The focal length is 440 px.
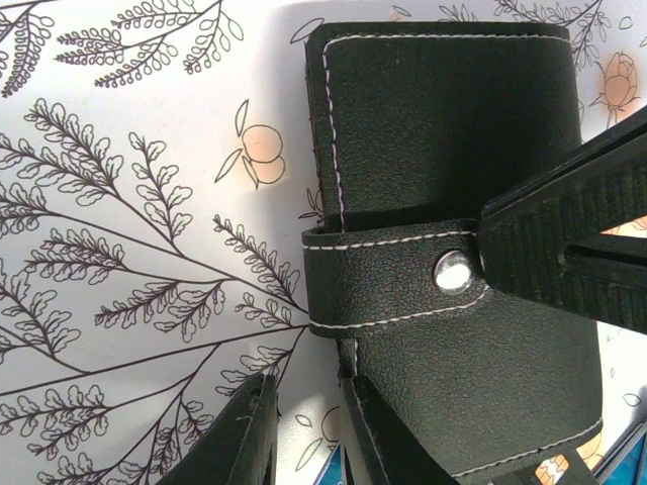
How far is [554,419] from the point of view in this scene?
11.0 cm

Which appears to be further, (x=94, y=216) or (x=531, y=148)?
(x=531, y=148)

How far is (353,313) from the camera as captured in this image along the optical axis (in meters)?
0.09

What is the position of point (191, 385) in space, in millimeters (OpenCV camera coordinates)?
(-29, 31, 93)

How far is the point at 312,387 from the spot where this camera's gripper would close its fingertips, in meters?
0.01

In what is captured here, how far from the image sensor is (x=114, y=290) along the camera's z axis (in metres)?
0.09

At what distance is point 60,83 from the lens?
82 millimetres

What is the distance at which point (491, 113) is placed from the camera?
0.331 ft

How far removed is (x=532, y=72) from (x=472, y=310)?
0.06 meters

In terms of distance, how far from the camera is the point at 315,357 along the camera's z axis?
105 millimetres

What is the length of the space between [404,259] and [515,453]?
5.8cm

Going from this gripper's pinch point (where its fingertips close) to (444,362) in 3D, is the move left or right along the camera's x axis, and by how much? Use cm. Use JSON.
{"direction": "right", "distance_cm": 3.0}

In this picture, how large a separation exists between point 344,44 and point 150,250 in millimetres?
58

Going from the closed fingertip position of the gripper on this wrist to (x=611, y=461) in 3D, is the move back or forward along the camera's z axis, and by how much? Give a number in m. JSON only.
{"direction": "forward", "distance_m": 0.054}

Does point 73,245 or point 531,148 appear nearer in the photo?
point 73,245

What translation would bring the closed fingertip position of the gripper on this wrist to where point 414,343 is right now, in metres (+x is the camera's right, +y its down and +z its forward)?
(0.023, -0.012, 0.001)

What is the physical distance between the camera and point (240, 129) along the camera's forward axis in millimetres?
97

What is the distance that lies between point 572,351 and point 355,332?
0.06m

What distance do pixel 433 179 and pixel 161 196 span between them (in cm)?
5.8

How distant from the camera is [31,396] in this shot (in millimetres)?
80

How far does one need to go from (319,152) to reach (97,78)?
4.7 cm

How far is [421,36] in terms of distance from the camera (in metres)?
0.09

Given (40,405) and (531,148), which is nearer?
(40,405)

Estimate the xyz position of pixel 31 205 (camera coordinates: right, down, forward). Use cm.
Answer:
(-5.6, -0.7, 8.0)

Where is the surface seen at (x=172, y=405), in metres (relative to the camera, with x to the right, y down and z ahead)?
(-0.032, 0.035, 0.091)
